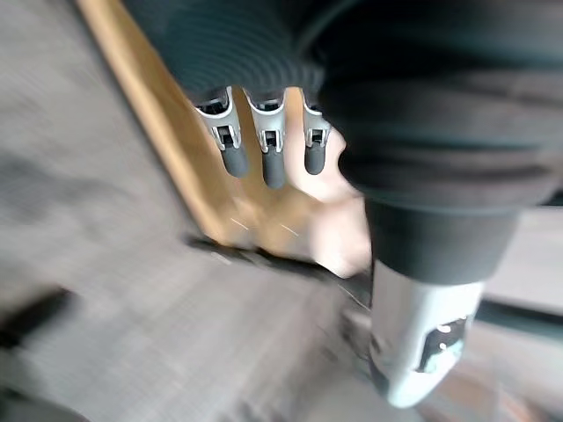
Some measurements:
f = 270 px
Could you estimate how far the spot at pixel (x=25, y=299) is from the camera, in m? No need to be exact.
0.45

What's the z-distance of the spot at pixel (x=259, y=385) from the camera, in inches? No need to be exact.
34

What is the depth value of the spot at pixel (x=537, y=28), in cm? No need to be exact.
4

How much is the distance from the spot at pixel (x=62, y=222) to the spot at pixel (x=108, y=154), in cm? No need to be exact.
16

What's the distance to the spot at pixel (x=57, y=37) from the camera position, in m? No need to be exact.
0.47

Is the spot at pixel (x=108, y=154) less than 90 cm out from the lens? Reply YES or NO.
YES

